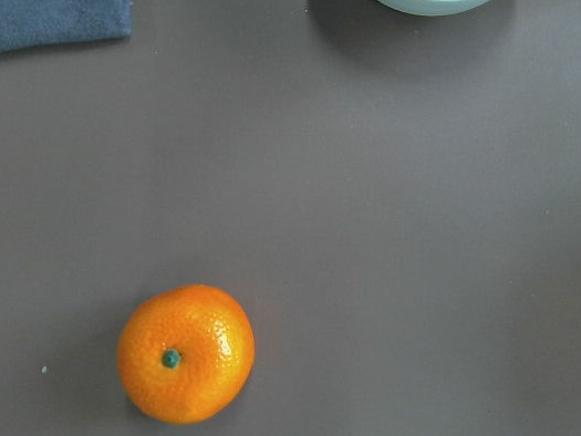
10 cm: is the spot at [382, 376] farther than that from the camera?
yes
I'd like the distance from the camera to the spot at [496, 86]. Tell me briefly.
Around 32.2 cm.
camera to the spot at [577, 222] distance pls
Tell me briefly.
Somewhere near 30.9 cm.
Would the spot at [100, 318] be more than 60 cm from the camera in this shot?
no
